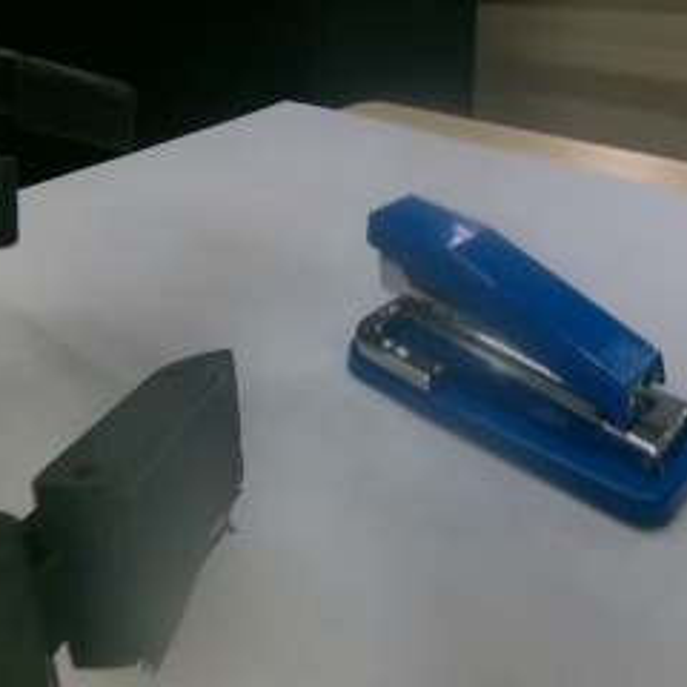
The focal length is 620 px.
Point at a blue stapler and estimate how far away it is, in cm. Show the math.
Location: (493, 350)
Edge pixels: (483, 442), (568, 286)
Apparent size = sqrt((568 - 483)^2 + (442 - 286)^2) = 178 px
True size: about 5.8 cm
Depth = focal length * true size / apparent size = 620 * 5.8 / 178 = 20.2 cm
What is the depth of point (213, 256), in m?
0.335
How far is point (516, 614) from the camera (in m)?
0.160
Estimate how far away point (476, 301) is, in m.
0.202
